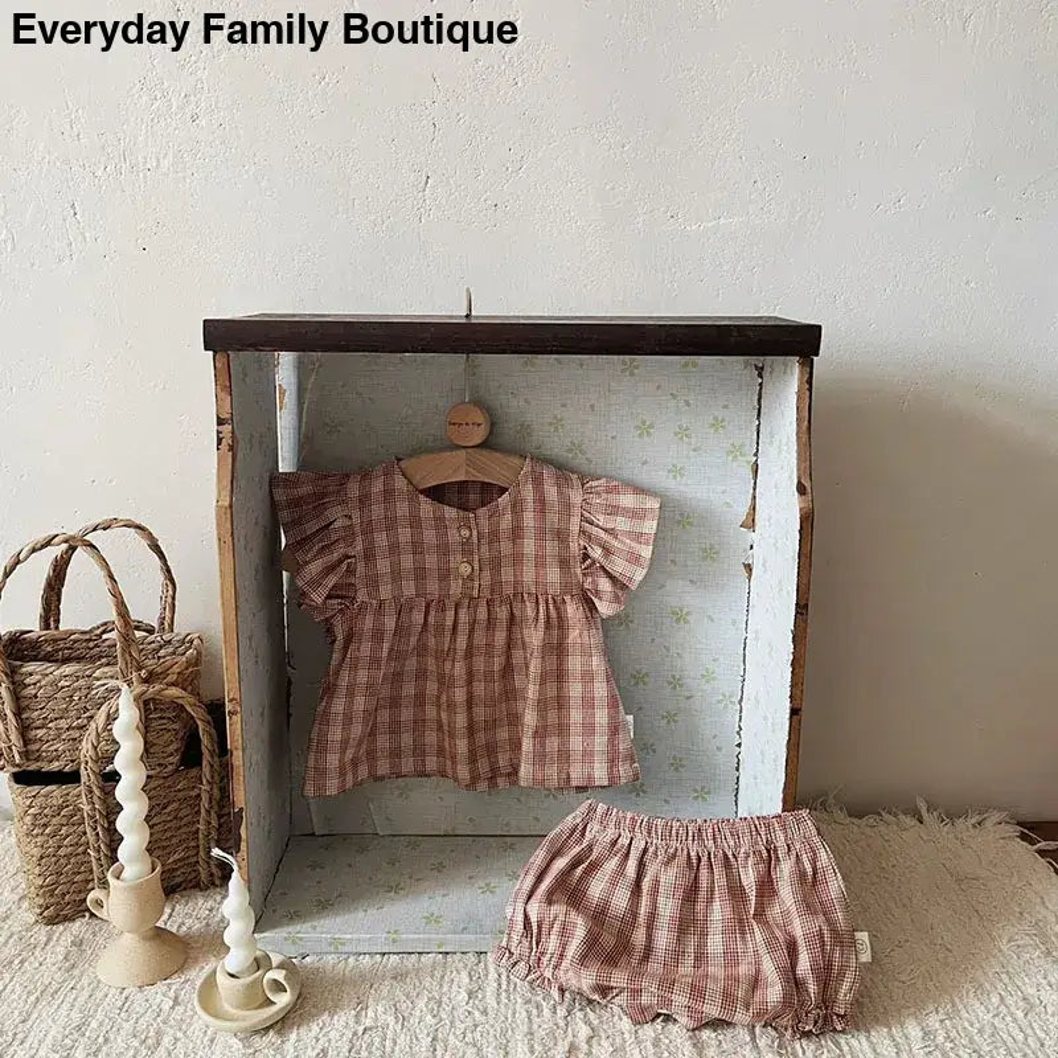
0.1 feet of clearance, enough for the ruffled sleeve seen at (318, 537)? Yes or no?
No.
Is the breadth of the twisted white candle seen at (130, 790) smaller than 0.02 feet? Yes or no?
No.
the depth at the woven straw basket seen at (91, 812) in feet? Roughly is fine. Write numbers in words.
Five feet.
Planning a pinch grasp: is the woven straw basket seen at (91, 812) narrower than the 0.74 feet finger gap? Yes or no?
Yes.
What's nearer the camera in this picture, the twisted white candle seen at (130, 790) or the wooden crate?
The twisted white candle.
